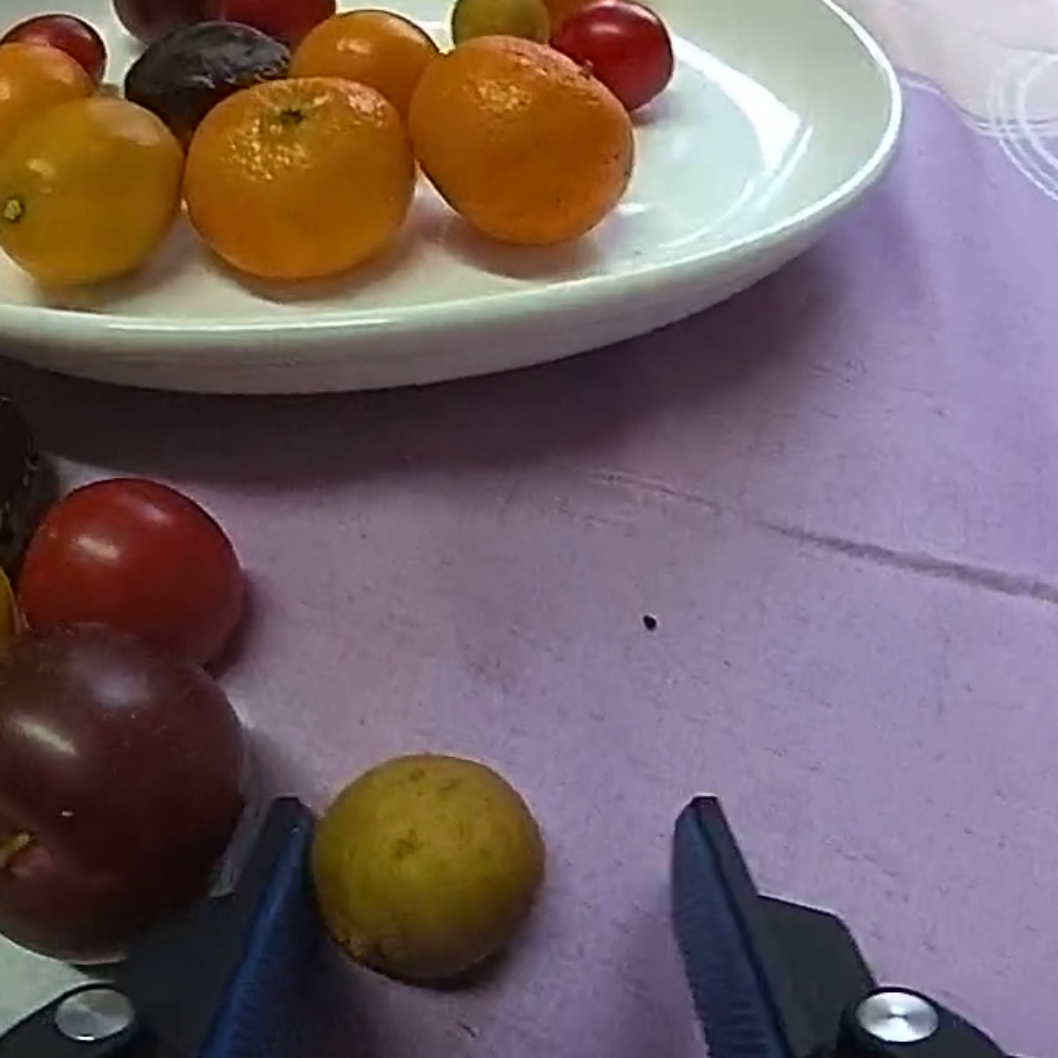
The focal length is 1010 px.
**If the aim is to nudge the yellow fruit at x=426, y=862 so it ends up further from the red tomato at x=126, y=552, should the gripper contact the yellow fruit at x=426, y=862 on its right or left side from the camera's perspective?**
Left

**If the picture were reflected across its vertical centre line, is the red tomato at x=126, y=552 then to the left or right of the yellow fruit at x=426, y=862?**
Right

